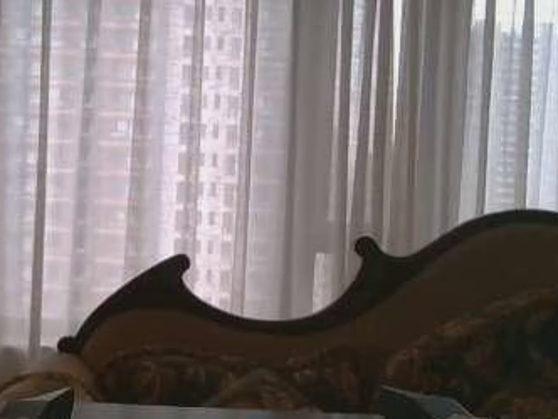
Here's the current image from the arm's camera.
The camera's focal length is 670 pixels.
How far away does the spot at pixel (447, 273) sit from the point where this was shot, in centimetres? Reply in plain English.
Seen from the camera, the spot at pixel (447, 273) lies at a depth of 199.7 centimetres.

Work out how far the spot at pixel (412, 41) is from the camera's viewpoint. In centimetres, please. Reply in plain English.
The estimated depth of the spot at pixel (412, 41) from the camera is 266.3 centimetres.

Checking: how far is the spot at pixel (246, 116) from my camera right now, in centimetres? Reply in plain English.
Looking through the camera, the spot at pixel (246, 116) is about 252.5 centimetres away.

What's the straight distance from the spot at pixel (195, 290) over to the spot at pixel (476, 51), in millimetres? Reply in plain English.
The spot at pixel (476, 51) lies at a distance from the spot at pixel (195, 290) of about 1422 millimetres.

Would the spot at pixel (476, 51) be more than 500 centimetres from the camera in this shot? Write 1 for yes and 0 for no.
0

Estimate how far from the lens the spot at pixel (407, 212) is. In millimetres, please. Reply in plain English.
Measured from the camera, the spot at pixel (407, 212) is 2636 millimetres away.

